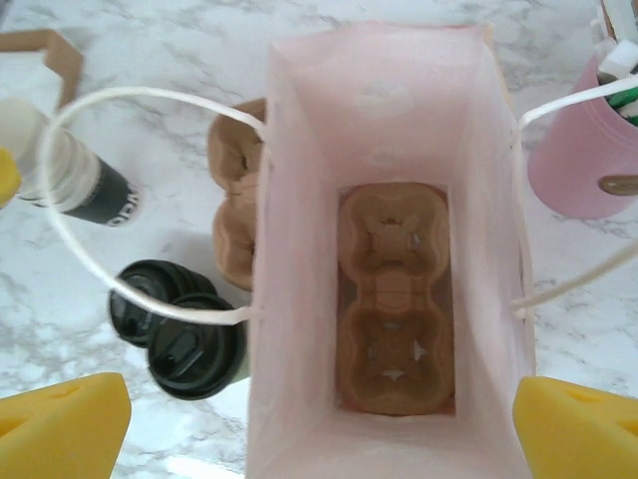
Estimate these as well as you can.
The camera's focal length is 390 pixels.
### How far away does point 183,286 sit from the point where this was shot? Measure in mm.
394

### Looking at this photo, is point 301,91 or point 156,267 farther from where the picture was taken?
point 156,267

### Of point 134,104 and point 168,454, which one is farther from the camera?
point 134,104

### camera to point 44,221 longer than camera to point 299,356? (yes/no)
yes

